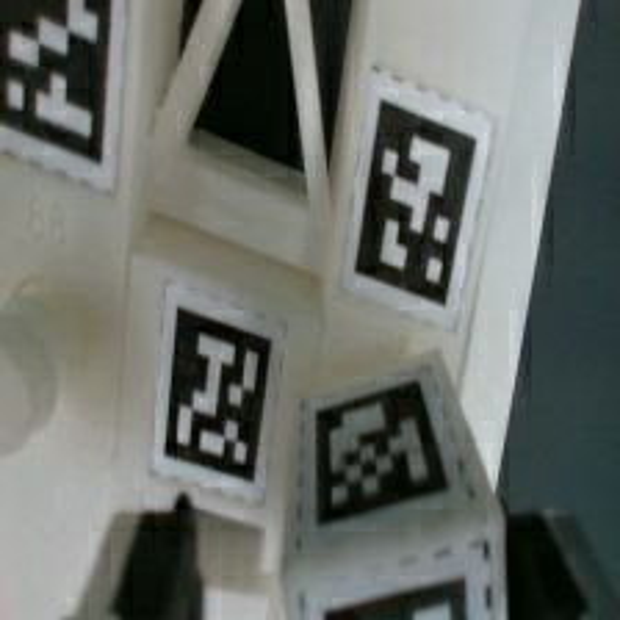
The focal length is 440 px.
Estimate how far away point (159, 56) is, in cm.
9.4
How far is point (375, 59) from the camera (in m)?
0.086
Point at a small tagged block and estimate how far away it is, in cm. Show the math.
Location: (220, 363)
Edges: (158, 386), (276, 400)
Span in the image = √((276 - 158)² + (400 - 386)²) = 119 px
Real span ≈ 2.5 cm
Depth = focal length · real span / span in the image = 440 · 2.5 / 119 = 9.2 cm
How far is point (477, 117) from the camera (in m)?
0.088
